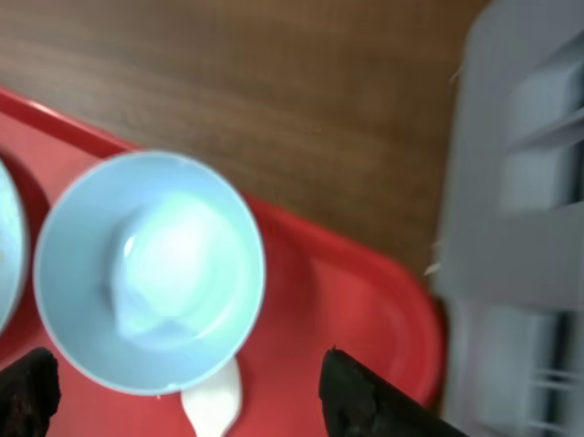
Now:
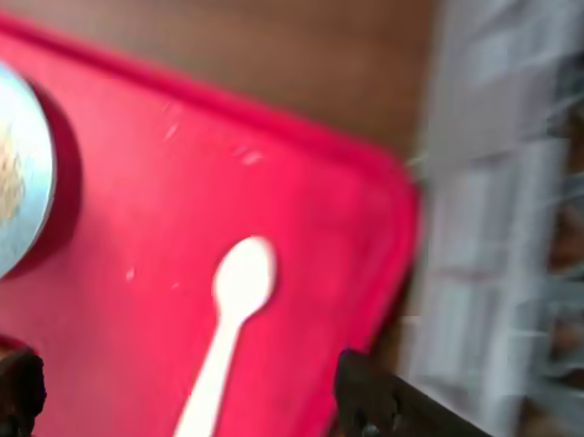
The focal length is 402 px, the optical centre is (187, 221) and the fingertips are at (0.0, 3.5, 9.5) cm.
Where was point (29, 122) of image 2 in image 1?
[0, 200]
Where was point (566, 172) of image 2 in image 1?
out of view
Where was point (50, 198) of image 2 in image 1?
[19, 285]
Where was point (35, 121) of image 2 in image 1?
[7, 199]
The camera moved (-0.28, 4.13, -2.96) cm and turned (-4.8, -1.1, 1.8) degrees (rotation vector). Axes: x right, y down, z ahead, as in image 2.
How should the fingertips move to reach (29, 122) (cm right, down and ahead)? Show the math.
Same point in image 1: (0, 200)
Lens distortion: small
Corrected for the turn = (0, 200) rotated by (4.8, 1.1, -1.8) degrees = (7, 172)
Parallax in y = 172 - 122 = 50 px
Pixels from centre = 172 - 221 = -49 px
Depth = (focal length × move down - pixels from centre × move ahead) / parallax = (402 × 4.13 - (-49) × (-2.96)) / 50 = (1660.26 - 145.04) / 50 = 1515.22 / 50 = 30.3 cm
Right of the camera ≈ -12.1 cm
Down from the camera ≈ -7.5 cm
From the fingertips = (right, down, depth) - fingertips = (-12.1, -7.5, 30.3) - (0.0, 3.5, 9.5) = (-12.1, -11.0, 20.8) cm
Is that point where the fingertips would close? no
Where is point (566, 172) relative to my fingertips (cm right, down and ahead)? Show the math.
Same point in image 1: out of view, so can't triangulate
Depth by eye ≈ 21.4 cm
Right of the camera ≈ 20.4 cm
Down from the camera ≈ -2.6 cm
From the fingertips = (right, down, depth) - fingertips = (20.4, -2.6, 21.4) - (0.0, 3.5, 9.5) = (20.4, -6.1, 11.9) cm
Is that point where the fingertips would close? no
